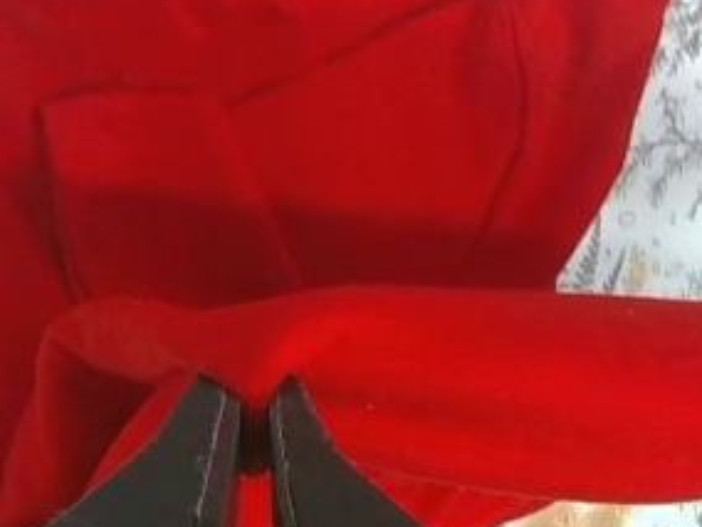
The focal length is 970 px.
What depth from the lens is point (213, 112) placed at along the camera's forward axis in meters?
0.259

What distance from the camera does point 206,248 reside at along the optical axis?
10.34 inches

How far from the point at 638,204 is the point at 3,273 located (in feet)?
0.846

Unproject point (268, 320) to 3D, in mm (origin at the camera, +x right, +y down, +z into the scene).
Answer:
(-12, 8, 144)

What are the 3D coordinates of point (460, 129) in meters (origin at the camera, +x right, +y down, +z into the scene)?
(0.034, -0.042, 0.314)

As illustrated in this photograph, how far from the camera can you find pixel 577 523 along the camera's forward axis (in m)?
0.437

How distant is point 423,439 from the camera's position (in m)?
0.167

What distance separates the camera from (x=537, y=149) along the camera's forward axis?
331 mm

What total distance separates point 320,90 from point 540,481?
137 millimetres

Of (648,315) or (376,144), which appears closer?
(648,315)

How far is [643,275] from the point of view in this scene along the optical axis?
1.353 feet

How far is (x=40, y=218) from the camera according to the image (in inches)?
9.30

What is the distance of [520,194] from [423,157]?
4.4 cm

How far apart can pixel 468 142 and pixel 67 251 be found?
0.453 feet

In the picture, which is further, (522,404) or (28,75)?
(28,75)

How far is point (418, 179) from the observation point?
310 mm

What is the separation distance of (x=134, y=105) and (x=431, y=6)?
0.334ft

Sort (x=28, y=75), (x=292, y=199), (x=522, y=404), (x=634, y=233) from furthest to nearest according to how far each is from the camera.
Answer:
(x=634, y=233) > (x=292, y=199) > (x=28, y=75) > (x=522, y=404)

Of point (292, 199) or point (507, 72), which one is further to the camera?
point (507, 72)

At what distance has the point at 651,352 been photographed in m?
0.189

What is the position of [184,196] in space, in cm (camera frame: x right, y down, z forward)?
(-4.5, -1.8, 25.6)

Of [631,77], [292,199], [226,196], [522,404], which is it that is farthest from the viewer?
[631,77]
